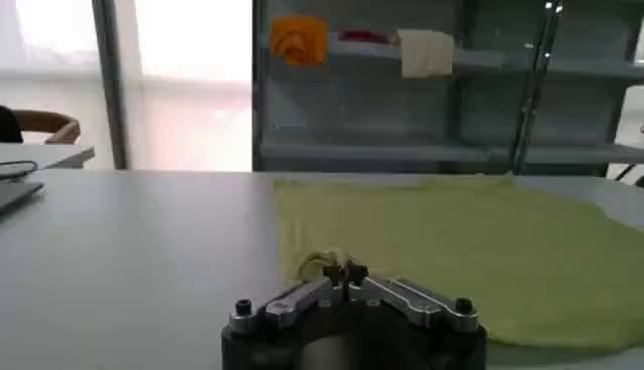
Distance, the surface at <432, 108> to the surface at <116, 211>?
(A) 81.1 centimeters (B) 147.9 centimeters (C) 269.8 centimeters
B

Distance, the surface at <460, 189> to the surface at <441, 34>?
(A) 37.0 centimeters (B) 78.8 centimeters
B

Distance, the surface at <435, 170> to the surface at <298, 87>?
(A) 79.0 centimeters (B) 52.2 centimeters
A

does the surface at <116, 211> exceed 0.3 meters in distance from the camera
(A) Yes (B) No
A

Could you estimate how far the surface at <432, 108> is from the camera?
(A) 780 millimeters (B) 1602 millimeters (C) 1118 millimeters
B

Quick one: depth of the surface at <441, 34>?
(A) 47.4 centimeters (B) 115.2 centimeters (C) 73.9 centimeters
B

